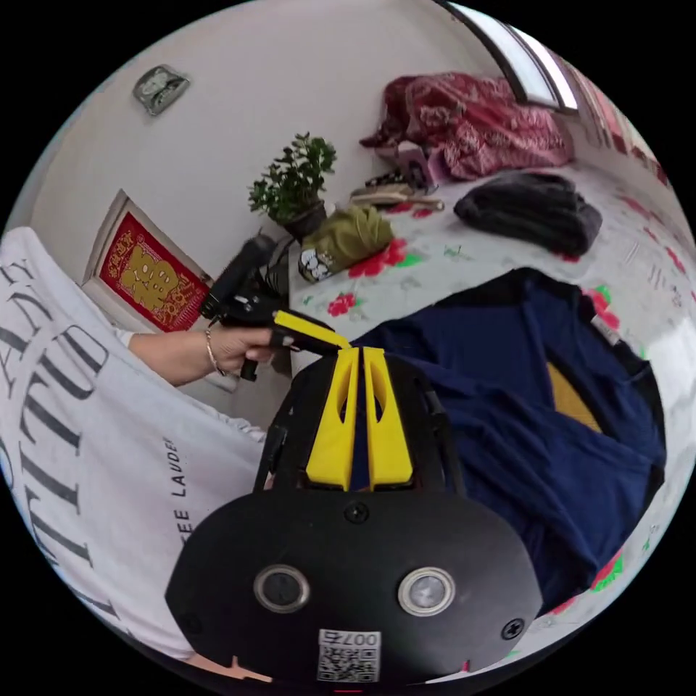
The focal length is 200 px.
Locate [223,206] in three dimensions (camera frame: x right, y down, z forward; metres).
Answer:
(-0.899, -1.060, 1.061)

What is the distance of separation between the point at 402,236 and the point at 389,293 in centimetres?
31.9

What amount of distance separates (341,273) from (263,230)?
96.8cm

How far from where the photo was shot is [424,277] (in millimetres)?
514

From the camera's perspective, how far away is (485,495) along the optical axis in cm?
20.7

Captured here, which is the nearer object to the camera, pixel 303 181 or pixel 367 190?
pixel 303 181

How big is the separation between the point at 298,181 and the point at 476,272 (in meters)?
0.93

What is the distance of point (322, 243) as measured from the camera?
2.225ft

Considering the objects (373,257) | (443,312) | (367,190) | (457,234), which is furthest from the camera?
(367,190)

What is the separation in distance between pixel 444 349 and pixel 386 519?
1.223 feet

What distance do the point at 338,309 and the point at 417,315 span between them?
255 millimetres

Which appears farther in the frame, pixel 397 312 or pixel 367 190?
pixel 367 190

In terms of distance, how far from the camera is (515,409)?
245 millimetres

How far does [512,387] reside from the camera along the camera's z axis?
0.27m

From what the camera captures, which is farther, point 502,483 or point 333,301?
point 333,301

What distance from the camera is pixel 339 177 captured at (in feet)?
3.68

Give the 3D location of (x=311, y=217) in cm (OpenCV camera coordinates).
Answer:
(-18.4, -66.5, 84.8)

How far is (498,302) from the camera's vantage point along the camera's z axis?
0.35 m

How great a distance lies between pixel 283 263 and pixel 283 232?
28.3 cm

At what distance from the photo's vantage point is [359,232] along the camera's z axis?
23.68 inches

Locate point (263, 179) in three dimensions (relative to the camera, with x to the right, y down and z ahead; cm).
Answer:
(-41.0, -83.9, 70.5)

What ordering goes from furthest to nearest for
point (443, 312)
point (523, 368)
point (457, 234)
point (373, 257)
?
point (373, 257) → point (457, 234) → point (443, 312) → point (523, 368)

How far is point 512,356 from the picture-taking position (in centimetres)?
29.3
